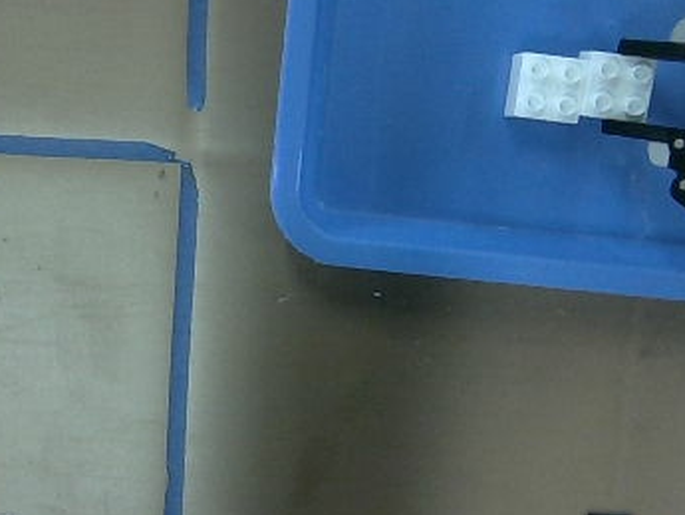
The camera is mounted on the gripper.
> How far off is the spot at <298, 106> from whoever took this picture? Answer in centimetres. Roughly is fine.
Roughly 45 centimetres
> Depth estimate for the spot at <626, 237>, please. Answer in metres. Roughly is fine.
Roughly 0.50 metres
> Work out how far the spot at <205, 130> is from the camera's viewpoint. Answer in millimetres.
Roughly 477 millimetres
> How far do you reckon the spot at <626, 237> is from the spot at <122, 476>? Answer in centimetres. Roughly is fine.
Roughly 30 centimetres
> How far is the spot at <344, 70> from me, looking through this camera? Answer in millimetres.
Roughly 477 millimetres
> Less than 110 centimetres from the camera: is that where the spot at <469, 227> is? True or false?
True
